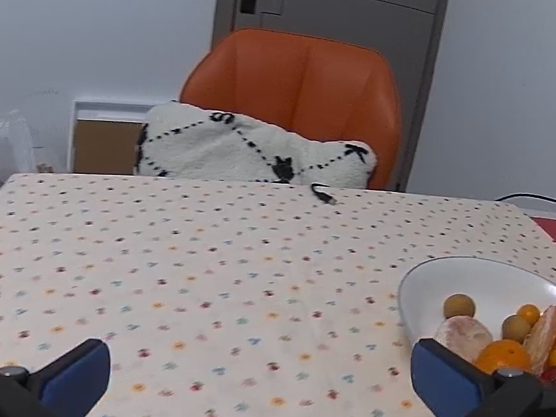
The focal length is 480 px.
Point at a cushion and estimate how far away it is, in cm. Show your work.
Location: (248, 147)
Opposite edges: (143, 136), (376, 163)
Apparent span = sqrt((376 - 143)^2 + (163 - 136)^2) = 235 px
Real span: about 46.8 cm
Depth = focal length * real span / apparent span = 480 * 46.8 / 235 = 95.6 cm
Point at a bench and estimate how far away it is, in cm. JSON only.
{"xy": [171, 288], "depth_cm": 38.8}
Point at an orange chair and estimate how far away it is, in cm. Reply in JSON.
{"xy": [300, 88], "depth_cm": 103.6}
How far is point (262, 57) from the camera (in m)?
1.02
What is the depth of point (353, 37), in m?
1.71
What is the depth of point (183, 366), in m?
0.31
